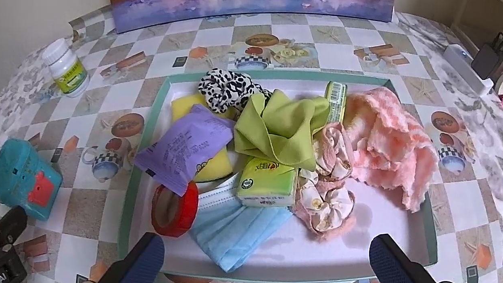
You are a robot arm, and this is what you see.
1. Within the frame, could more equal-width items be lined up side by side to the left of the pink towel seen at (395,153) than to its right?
Yes.
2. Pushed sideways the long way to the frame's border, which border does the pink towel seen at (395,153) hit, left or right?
Left.
